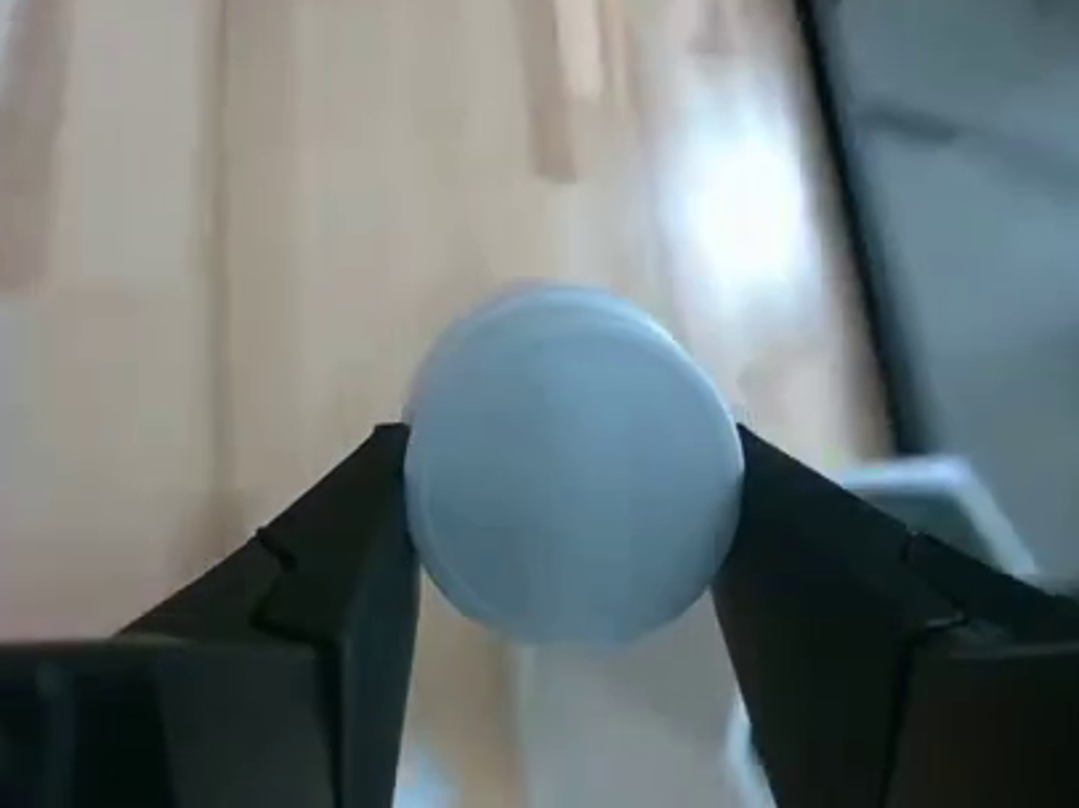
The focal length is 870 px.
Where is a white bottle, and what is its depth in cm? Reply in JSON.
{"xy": [572, 463], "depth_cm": 8.8}
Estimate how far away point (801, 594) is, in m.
0.08
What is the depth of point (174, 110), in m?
0.33
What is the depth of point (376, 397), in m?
0.33
